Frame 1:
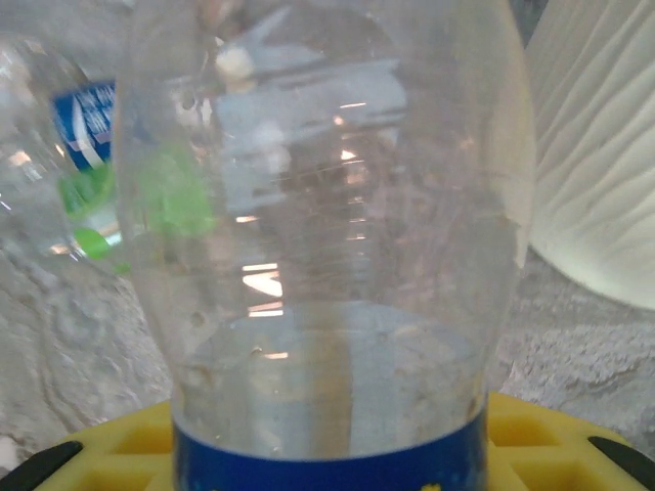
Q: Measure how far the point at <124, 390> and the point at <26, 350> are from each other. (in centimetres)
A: About 7.0 cm.
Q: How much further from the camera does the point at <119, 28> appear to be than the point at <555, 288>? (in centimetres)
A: About 8.8 cm.
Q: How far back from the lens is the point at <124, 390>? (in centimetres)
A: About 24.1 cm.
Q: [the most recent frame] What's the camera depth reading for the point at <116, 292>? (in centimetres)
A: About 26.5 cm.
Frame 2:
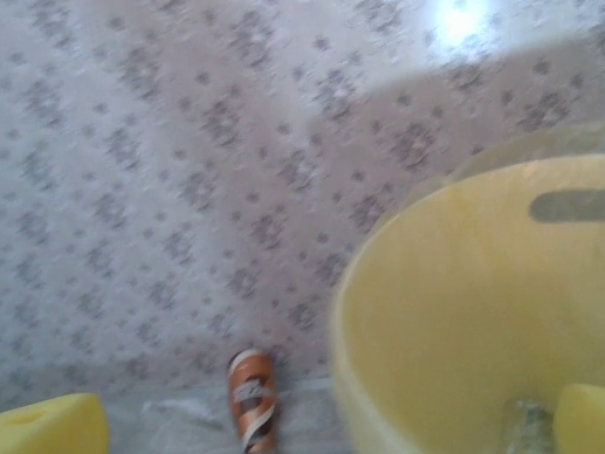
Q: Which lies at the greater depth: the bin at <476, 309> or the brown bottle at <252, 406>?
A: The brown bottle.
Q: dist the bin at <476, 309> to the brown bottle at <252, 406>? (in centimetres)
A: About 32.3 cm.
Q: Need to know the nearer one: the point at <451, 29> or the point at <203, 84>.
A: The point at <451, 29>.
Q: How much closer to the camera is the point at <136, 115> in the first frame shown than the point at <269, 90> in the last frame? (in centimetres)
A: 17.4 cm.
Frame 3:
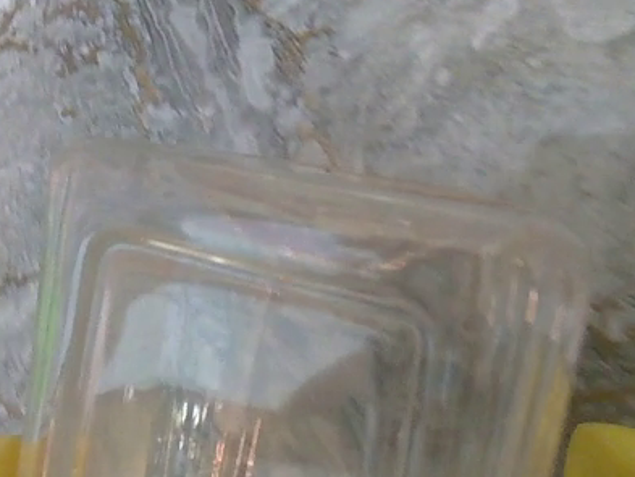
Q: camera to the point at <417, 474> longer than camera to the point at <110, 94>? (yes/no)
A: No.
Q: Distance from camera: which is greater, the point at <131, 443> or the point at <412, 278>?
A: The point at <131, 443>.
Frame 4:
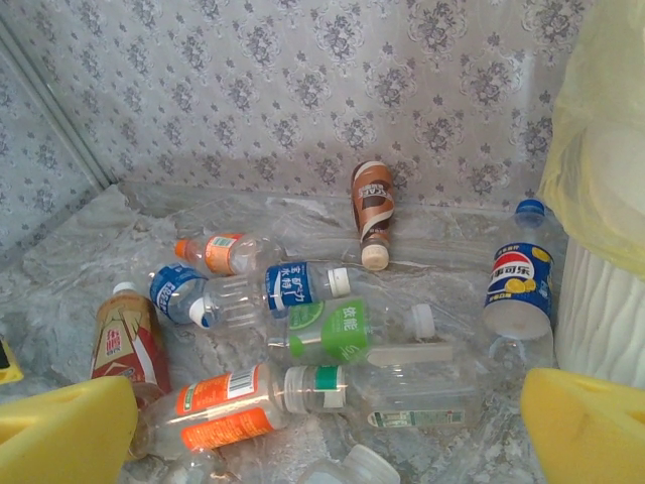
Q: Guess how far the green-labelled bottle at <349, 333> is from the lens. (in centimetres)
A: About 36.2 cm.
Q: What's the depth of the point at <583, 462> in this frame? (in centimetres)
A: About 7.1 cm.
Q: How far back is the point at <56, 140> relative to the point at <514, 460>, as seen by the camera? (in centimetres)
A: About 47.2 cm.
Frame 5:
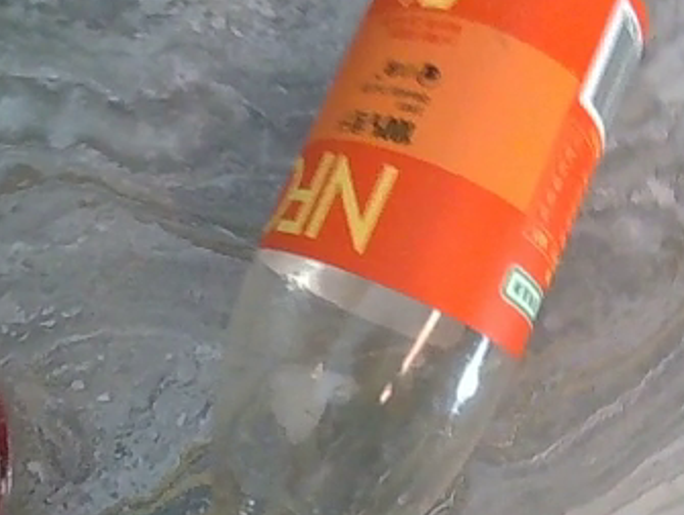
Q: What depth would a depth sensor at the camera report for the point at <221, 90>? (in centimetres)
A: About 21.3 cm.
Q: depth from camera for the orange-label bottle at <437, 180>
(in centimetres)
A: About 14.1 cm.
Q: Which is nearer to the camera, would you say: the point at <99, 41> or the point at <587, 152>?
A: The point at <587, 152>.
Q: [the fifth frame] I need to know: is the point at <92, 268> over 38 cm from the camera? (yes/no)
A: No.
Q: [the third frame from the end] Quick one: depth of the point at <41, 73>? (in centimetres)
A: About 13.8 cm.
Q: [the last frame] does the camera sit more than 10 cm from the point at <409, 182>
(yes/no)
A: Yes.
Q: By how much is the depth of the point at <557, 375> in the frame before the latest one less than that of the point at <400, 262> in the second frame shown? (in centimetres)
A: 21.5 cm.
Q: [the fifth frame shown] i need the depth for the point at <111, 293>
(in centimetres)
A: About 19.8 cm.
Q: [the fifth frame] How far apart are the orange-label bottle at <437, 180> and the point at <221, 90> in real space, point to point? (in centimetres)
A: About 9.2 cm.
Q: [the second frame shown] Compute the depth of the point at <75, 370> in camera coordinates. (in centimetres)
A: About 72.6 cm.
